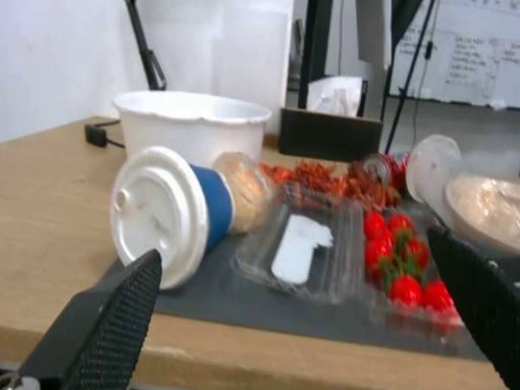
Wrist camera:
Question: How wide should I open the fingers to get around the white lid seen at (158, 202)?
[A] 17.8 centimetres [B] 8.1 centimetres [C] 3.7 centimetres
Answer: B

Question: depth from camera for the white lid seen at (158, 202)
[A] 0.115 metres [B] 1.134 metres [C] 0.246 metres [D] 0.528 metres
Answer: C

